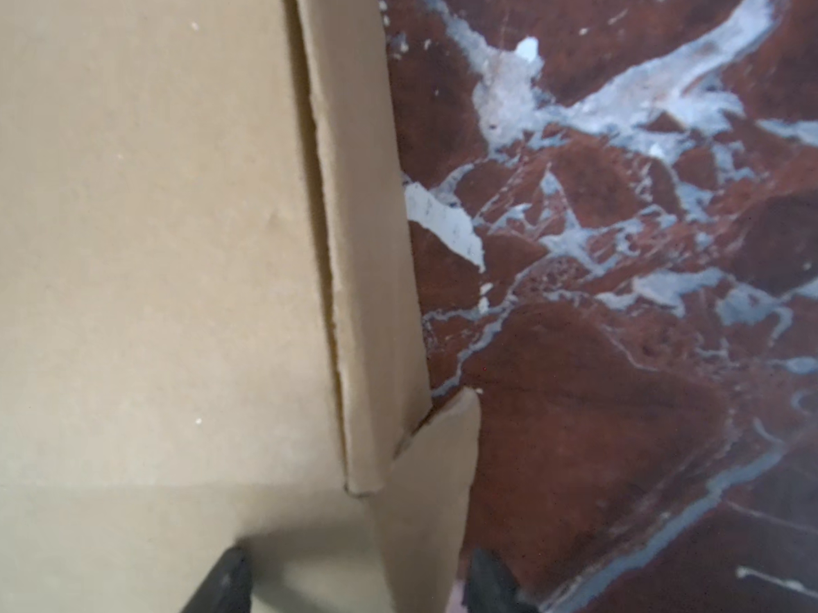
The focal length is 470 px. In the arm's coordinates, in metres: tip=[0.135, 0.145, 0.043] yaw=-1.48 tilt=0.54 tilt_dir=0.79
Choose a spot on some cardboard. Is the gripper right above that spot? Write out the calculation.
Cardboard: pixel (89, 75)
Where the gripper would land: (356, 568)
Offset right in the picture ≈ -0.052 m
Offset up in the picture ≈ 0.092 m
Picture right, in the arm's axes = (cos(yaw), sin(yaw)) = (cos(-1.48), sin(-1.48)) = (0.091, -0.996)
Picture up, in the arm's axes = (-sin(yaw), cos(yaw)) = (0.996, 0.091)
Move = offset right × picture right + offset up × picture up = -0.052 × (0.091, -0.996) + 0.092 × (0.996, 0.091) = (0.087, 0.060) m
Target = tip + move = (0.135, 0.145) + (0.087, 0.060) = (0.222, 0.205) m
Distance to move = √(0.087² + 0.060²) = 0.106 m
Lined up (within 0.02 m)? 0.106 ≥ 0.02, so no
